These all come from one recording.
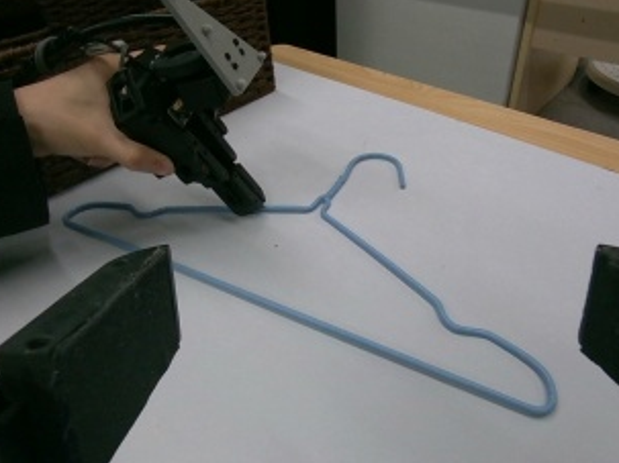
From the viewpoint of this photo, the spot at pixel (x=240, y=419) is 24.2 centimetres away.
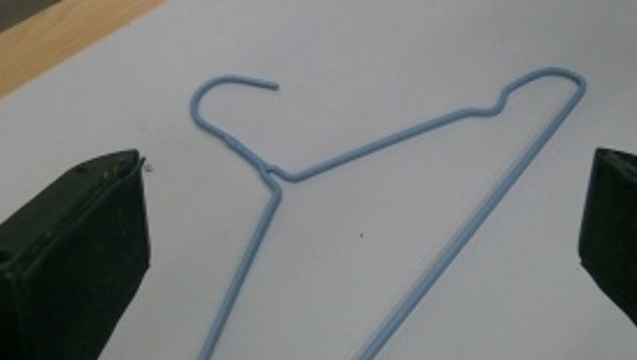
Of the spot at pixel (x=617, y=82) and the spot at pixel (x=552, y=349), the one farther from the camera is the spot at pixel (x=617, y=82).
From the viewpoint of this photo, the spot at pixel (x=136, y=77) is 35.7 centimetres away.
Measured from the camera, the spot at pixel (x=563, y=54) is 36.2 centimetres away.
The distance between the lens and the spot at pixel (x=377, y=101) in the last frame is 34.2 centimetres.
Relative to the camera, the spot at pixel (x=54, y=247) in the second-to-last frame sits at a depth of 36.9 centimetres.
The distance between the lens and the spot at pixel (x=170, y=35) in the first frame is 43.7 centimetres.
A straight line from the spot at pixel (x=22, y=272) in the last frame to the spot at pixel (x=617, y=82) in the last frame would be 38.3 centimetres long.
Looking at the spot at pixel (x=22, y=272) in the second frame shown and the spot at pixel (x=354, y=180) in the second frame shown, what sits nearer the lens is the spot at pixel (x=22, y=272) in the second frame shown.
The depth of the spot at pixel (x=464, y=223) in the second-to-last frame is 33.9 centimetres.
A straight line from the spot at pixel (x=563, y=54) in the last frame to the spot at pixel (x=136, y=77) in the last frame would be 31.0 centimetres long.
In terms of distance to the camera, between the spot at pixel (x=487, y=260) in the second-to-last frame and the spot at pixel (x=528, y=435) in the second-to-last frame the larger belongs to the spot at pixel (x=487, y=260) in the second-to-last frame.
